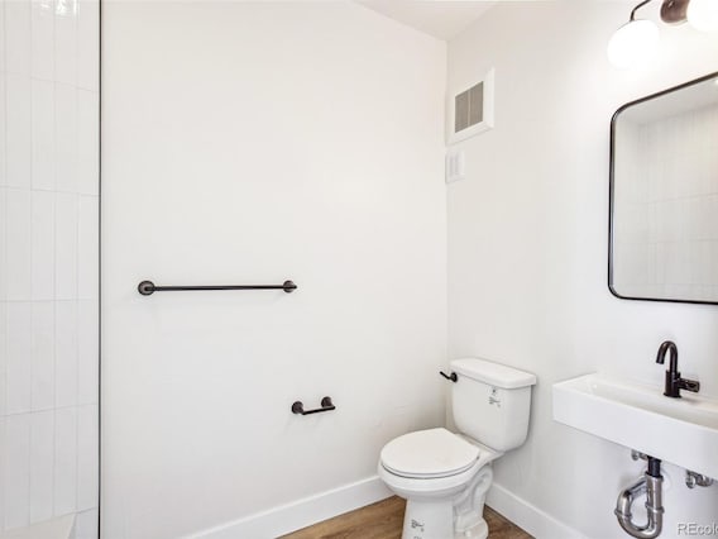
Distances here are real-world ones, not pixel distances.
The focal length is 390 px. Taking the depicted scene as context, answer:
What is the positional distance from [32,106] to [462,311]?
194 cm

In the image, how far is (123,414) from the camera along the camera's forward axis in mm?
1384

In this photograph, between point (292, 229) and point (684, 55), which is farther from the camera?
point (292, 229)

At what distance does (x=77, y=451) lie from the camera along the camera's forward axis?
1.29 metres

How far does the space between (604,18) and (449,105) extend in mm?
796

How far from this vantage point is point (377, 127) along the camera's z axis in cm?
194

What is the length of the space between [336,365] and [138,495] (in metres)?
0.90

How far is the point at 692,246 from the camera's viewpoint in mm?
1201

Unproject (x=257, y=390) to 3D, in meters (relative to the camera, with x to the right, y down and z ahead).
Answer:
(-0.43, 0.51, 1.63)

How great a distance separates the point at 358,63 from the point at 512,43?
2.34 ft

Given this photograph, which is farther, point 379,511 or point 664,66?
point 379,511

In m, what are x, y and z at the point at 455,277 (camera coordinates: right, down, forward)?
(0.52, 0.04, 2.08)

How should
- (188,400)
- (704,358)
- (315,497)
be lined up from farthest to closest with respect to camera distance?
(315,497) > (188,400) > (704,358)

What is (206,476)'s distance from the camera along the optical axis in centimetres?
153

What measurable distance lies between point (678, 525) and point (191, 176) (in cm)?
205

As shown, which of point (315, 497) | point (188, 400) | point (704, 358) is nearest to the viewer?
point (704, 358)

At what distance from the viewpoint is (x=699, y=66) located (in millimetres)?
1186

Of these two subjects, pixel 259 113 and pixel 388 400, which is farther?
pixel 388 400

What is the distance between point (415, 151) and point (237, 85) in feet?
3.05

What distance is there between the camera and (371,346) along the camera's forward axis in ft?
6.32

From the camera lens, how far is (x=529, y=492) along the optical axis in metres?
1.69

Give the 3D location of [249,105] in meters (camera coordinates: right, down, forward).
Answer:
(-0.46, -0.69, 1.61)

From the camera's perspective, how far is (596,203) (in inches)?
57.1
